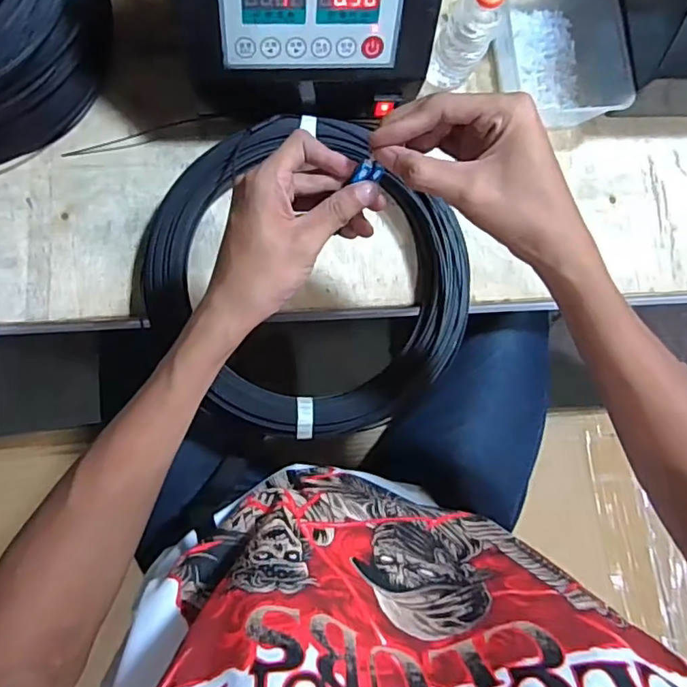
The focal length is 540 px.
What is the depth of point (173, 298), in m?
0.51
